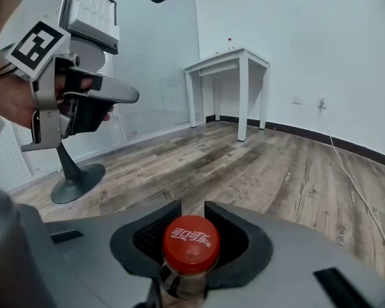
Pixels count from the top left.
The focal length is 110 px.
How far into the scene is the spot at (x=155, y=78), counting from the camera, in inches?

about 42.6 inches

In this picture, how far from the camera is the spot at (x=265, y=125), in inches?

about 48.3 inches

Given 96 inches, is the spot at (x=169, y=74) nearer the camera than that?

yes

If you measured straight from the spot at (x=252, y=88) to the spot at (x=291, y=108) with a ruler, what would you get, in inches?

about 20.5 inches

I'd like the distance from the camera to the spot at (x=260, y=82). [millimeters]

about 1062 millimeters

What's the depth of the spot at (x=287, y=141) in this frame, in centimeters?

about 87.9 centimeters

